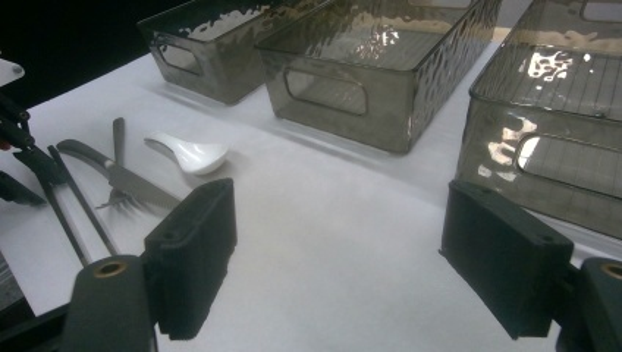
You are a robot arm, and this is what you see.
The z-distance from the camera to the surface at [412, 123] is 250mm.
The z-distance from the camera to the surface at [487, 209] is 80mm.
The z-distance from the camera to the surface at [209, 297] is 75mm.
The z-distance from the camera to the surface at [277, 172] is 277mm.
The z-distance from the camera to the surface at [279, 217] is 240mm.
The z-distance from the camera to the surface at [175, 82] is 425mm.
